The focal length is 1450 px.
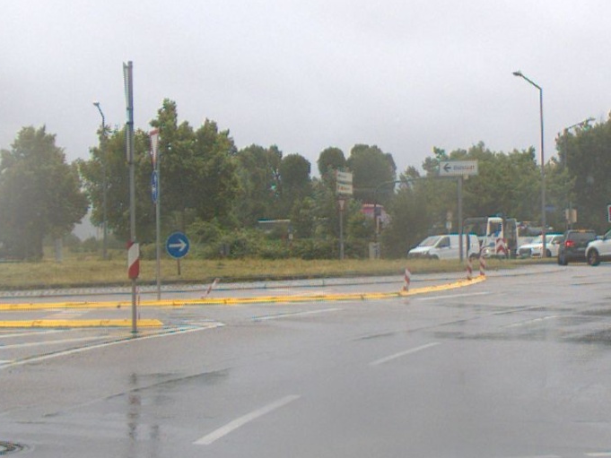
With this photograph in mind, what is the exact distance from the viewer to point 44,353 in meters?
17.8

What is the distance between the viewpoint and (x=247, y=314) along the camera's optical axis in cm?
2448

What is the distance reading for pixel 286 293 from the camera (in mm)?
31173

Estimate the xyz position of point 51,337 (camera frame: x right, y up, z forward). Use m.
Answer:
(-3.56, -1.46, 20.58)

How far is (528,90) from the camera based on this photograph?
45.4 m

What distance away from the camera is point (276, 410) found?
12245 millimetres

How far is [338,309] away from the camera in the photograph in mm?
25410

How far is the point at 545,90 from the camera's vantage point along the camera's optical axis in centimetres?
4498

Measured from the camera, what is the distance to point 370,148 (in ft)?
150

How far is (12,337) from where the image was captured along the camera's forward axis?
20252 millimetres
